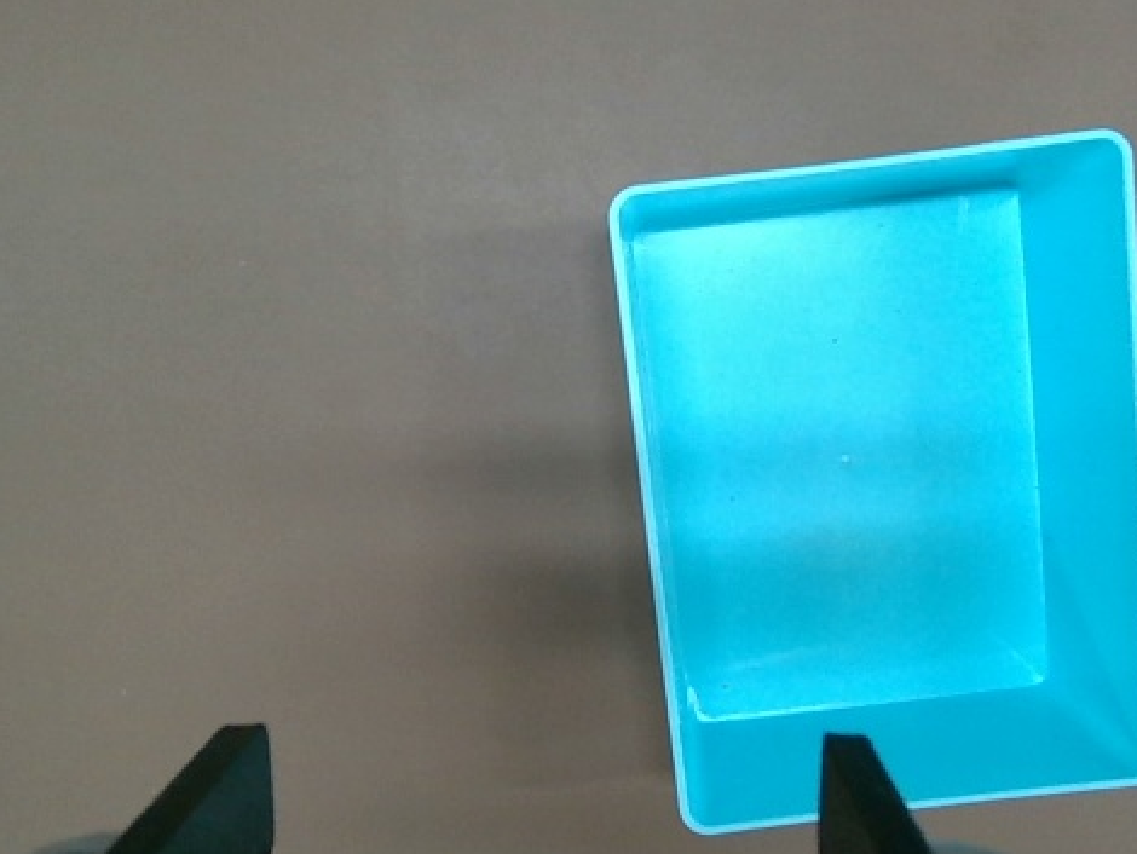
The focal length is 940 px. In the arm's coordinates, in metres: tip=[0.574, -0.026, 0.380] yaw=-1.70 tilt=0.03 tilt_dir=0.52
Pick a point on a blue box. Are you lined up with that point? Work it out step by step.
Blue box: pixel (886, 349)
Going straight down, the gripper lands at: (601, 455)
Error right in the picture ≈ 0.165 m
Error up in the picture ≈ 0.061 m
Picture right, in the arm's axes = (cos(yaw), sin(yaw)) = (cos(-1.70), sin(-1.70)) = (-0.129, -0.992)
Picture up, in the arm's axes = (-sin(yaw), cos(yaw)) = (0.992, -0.129)
Move = error right × picture right + error up × picture up = 0.165 × (-0.129, -0.992) + 0.061 × (0.992, -0.129) = (0.039, -0.172) m
New position = tip + move = (0.574, -0.026) + (0.039, -0.172) = (0.613, -0.198) m
Length of the move = √(0.039² + (-0.172)²) = 0.176 m
Lined up (within 0.02 m)? 0.176 ≥ 0.02, so no
